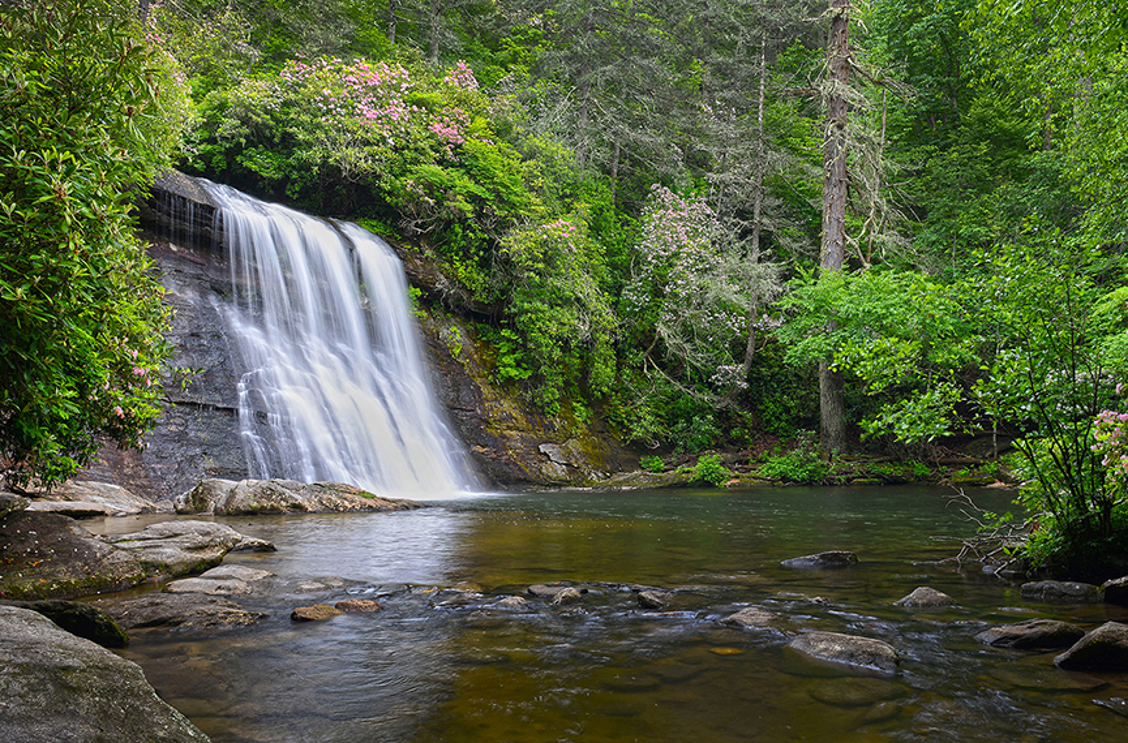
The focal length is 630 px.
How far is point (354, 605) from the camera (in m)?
4.633
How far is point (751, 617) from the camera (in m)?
4.195
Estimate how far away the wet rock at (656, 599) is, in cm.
468.4
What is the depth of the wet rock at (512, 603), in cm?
469.5
